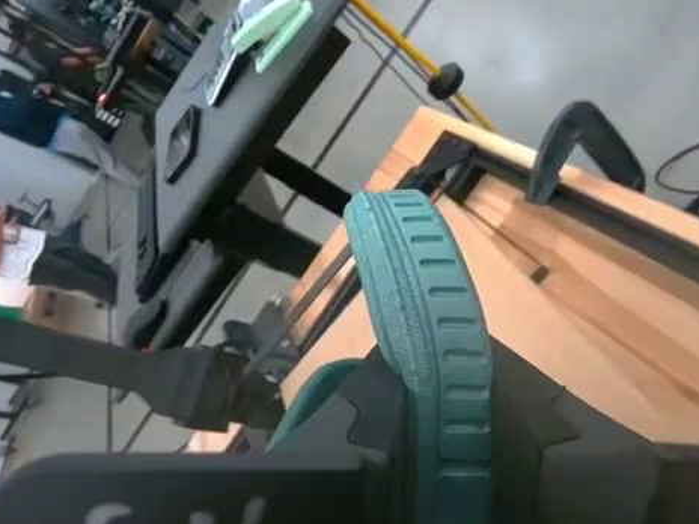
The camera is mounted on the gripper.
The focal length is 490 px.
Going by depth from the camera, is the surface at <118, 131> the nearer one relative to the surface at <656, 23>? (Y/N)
N
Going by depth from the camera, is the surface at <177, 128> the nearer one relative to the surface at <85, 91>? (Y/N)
Y
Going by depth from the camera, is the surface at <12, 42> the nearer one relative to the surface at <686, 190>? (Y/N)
N
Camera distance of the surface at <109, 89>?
It's about 3.74 m away.
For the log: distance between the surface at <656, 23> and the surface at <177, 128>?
Somewhere around 1.44 m.
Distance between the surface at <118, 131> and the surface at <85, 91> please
Looks like 0.50 m.
